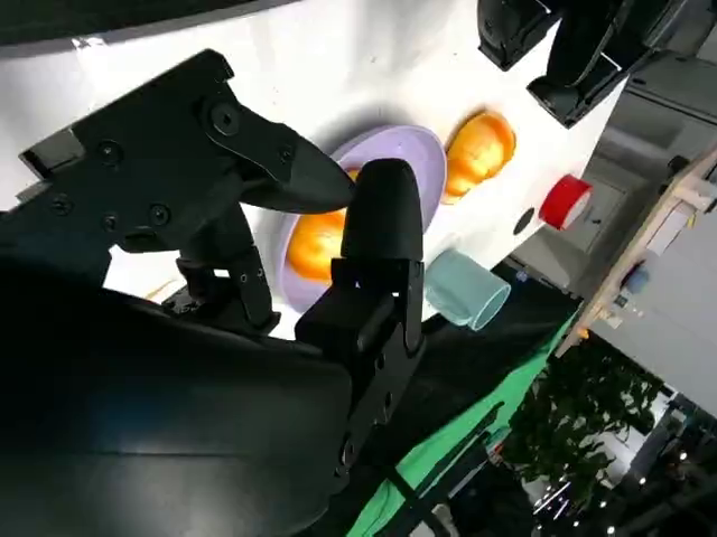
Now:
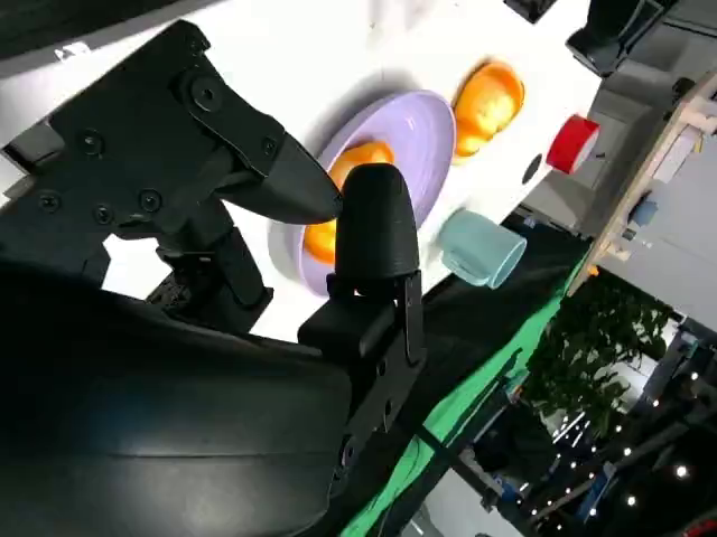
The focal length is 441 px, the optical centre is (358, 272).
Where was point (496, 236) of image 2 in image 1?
[481, 278]
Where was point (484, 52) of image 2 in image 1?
[480, 100]
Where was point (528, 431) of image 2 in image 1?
[508, 494]
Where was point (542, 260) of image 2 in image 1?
[529, 314]
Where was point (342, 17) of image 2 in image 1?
[344, 49]
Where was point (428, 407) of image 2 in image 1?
[403, 451]
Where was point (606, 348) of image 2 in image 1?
[594, 416]
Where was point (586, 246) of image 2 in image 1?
[575, 306]
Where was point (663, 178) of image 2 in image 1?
[656, 249]
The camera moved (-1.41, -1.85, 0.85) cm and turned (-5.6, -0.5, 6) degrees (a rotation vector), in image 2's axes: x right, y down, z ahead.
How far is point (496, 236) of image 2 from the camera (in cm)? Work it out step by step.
Same point in image 1: (481, 278)
Lens distortion: small
Without the rotation = (481, 278) rotated by (5.6, 0.5, -6) degrees = (483, 222)
Parallax in y = 222 − 236 = -14 px
Pixels from centre = 222 − 272 = -50 px
Depth = (focal length × move down − pixels from centre × move ahead) ÷ parallax = (441 × (-1.85) − (-50) × 0.85) ÷ (-14) = (-815.85 − (-42.5)) ÷ (-14) = -773.35 ÷ (-14) = 55.2 cm
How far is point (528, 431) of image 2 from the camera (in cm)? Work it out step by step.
Same point in image 1: (508, 494)
Lens distortion: small
Without the rotation = (508, 494) rotated by (5.6, 0.5, -6) degrees = (525, 427)
Parallax in y = 427 − 431 = -4 px, too small to triangulate
Depth ≈ 315.9 cm
